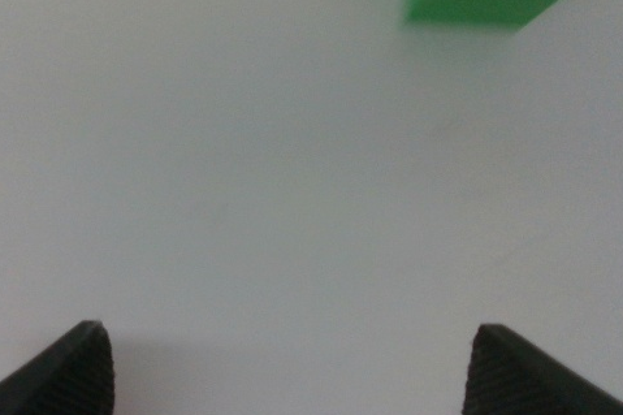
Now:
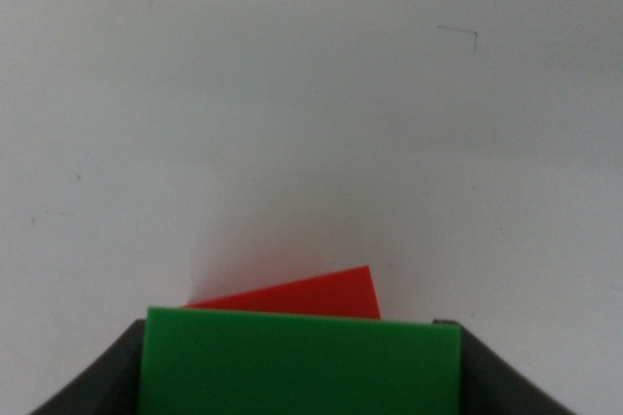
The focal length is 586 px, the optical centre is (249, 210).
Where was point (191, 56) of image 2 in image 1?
[7, 261]
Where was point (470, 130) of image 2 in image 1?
[214, 305]
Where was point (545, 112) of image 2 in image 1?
[273, 288]
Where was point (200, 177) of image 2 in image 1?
[18, 351]
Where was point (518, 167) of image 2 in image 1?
[250, 332]
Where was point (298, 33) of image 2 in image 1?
[84, 236]
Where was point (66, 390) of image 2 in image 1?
on the gripper
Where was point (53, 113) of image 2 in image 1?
out of view
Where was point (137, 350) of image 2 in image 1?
on the gripper
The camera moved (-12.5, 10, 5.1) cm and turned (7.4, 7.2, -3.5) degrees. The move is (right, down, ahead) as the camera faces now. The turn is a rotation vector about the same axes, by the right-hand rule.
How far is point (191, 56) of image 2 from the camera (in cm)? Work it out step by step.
Same point in image 1: (7, 261)
Lens distortion: small
With the camera's turn undone = (7, 261) rotated by (-7.4, -7.2, 3.5) degrees = (-96, 326)
Shift in x = -96 - 191 = -287 px
Pixels from centre = -96 - 249 = -345 px
Depth = (focal length * move right - pixels from centre * move ahead) / shift = (586 * (-12.5) - (-345) * 5.1) / (-287) = (-7325 - (-1759.5)) / (-287) = -5565.5 / (-287) = 19.4 cm
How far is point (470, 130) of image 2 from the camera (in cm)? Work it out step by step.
Same point in image 1: (214, 305)
Lens distortion: small
With the camera's turn undone = (214, 305) rotated by (-7.4, -7.2, 3.5) degrees = (128, 382)
Shift in x = 128 - 470 = -342 px
Pixels from centre = 128 - 249 = -121 px
Depth = (focal length * move right - pixels from centre * move ahead) / shift = (586 * (-12.5) - (-121) * 5.1) / (-342) = (-7325 - (-617.1)) / (-342) = -6707.9 / (-342) = 19.6 cm
